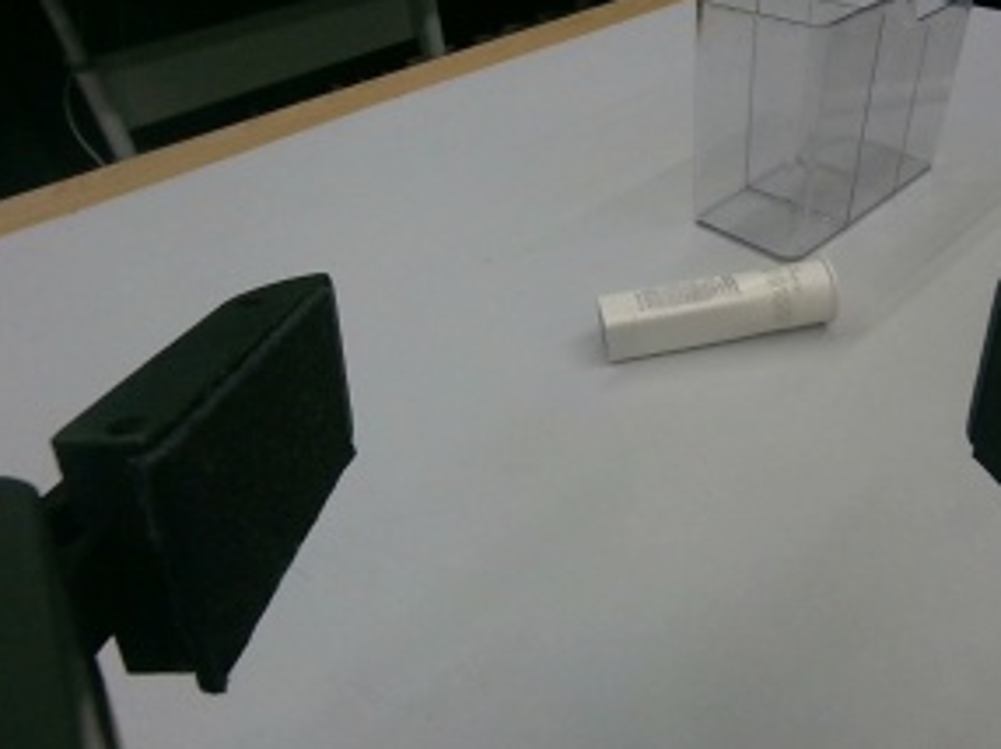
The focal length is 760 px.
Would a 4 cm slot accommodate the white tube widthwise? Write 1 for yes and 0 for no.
1
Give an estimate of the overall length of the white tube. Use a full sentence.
Tip to tip, the white tube measures about 8.8 cm.
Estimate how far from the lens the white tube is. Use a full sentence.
The range from the camera to the white tube is 28.1 cm.
